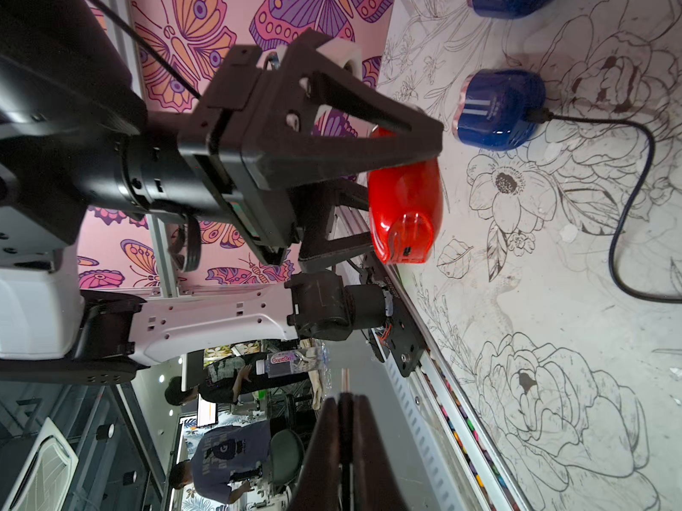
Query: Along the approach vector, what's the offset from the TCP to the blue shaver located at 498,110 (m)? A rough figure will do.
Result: 0.18 m
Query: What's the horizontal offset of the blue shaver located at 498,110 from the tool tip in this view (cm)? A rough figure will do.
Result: Right: 11 cm
